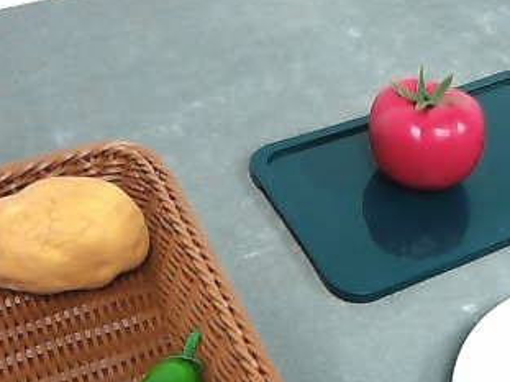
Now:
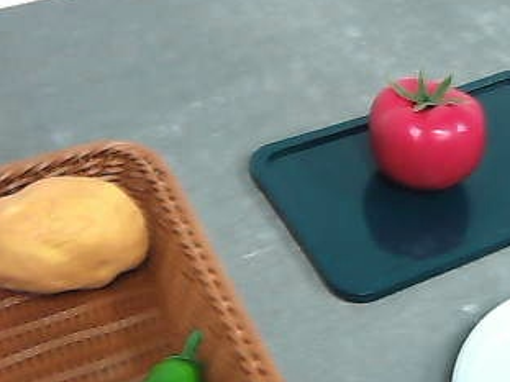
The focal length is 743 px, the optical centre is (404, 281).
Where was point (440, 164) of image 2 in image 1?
[440, 164]
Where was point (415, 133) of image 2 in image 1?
[415, 133]
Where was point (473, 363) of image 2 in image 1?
[473, 363]
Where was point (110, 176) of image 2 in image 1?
[111, 176]
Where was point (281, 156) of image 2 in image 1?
[281, 156]
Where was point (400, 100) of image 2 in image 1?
[401, 100]
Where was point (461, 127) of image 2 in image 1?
[461, 126]
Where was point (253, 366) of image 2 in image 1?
[253, 366]
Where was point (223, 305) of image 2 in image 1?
[224, 305]
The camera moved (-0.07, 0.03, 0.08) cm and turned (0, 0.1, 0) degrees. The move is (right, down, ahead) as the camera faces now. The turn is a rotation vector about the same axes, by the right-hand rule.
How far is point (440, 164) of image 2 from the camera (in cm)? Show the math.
Match in image 1: (440, 164)
Lens distortion: small
Without the rotation = (440, 164) rotated by (0, -0.1, 0) degrees = (439, 164)
Shift in x = 439 − 440 = -1 px, too small to triangulate
Estimated depth ≈ 51.2 cm
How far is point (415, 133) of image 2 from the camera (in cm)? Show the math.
Match in image 1: (415, 133)
Lens distortion: small
Without the rotation = (415, 133) rotated by (0, -0.1, 0) degrees = (414, 133)
Shift in x = 414 − 415 = -1 px, too small to triangulate
Estimated depth ≈ 50.3 cm
